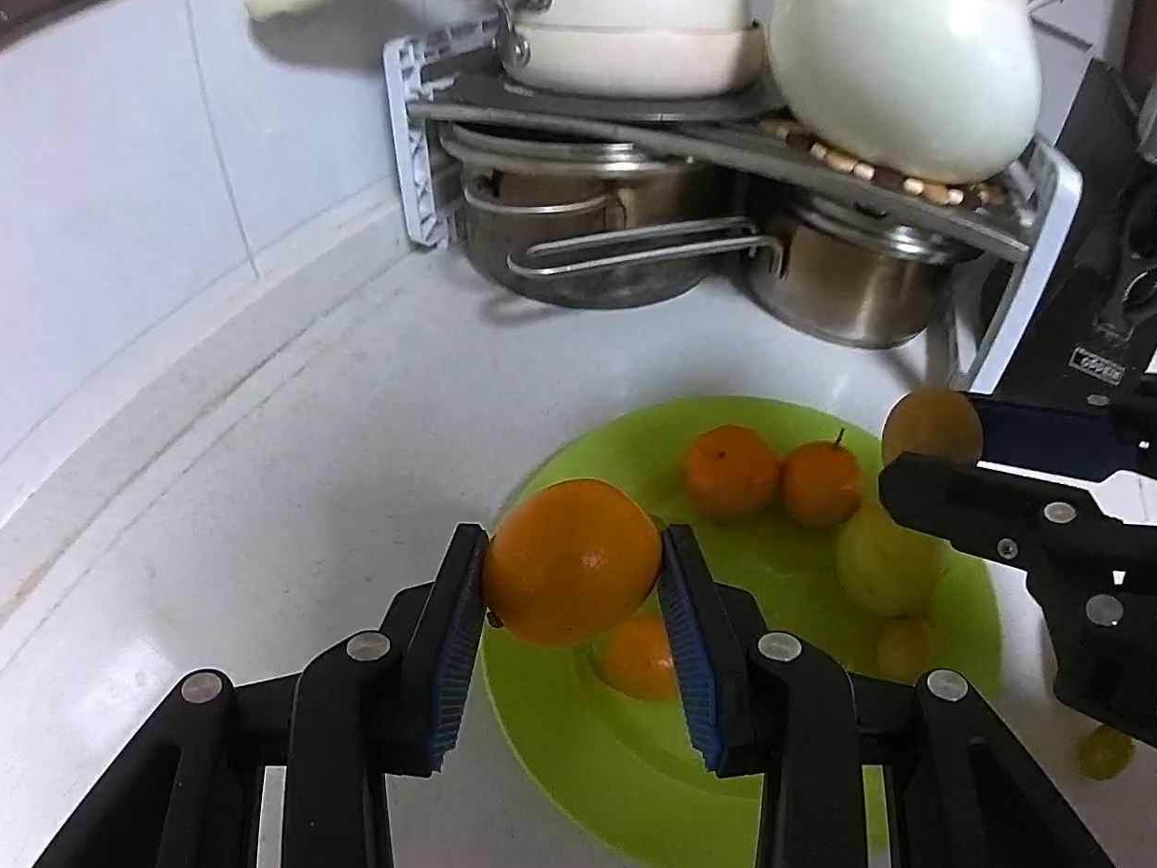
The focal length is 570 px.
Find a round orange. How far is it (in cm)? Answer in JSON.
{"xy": [576, 553], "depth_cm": 10.1}
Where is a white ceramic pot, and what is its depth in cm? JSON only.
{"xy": [902, 35], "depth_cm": 18.0}
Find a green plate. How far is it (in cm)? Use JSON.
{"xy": [612, 760], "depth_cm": 16.6}
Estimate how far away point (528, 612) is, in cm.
10.0
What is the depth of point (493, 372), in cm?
32.9
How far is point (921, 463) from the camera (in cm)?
11.0
